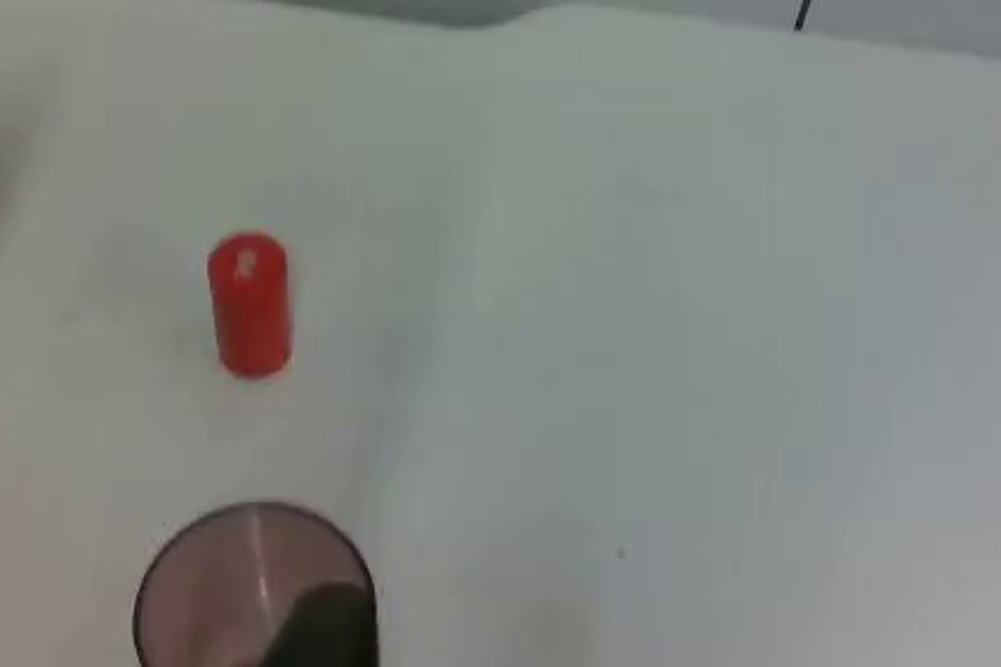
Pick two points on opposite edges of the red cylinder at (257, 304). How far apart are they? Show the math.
True span: about 2.8 cm
Edge pixels: (213, 308), (288, 302)
Apparent span = sqrt((288 - 213)^2 + (308 - 302)^2) = 75 px
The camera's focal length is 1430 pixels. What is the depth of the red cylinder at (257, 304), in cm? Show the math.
Depth = focal length * true span / apparent span = 1430 * 2.8 / 75 = 53.4 cm
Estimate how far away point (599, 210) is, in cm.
62.7
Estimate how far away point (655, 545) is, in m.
0.535
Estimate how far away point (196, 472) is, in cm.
54.3
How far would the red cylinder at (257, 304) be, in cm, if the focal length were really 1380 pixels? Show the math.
Depth = focal length * true span / apparent span = 1380 * 2.8 / 75 = 51.5 cm
